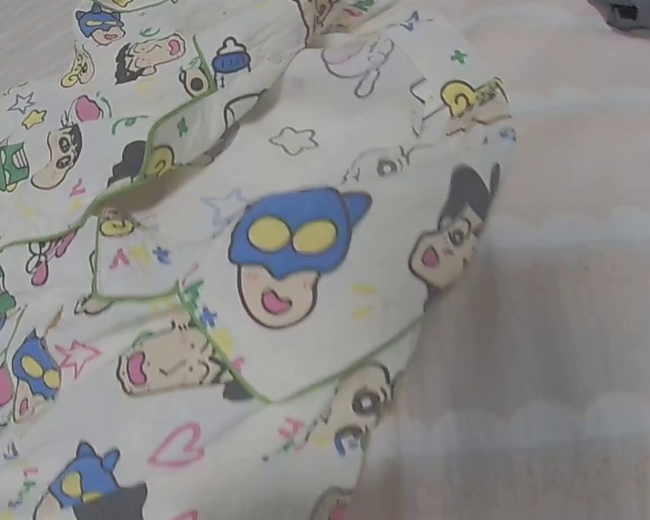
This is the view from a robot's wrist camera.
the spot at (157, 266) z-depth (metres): 0.169
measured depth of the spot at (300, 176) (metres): 0.189
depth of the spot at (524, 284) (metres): 0.155
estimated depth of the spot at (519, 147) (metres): 0.188
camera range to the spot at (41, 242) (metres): 0.212
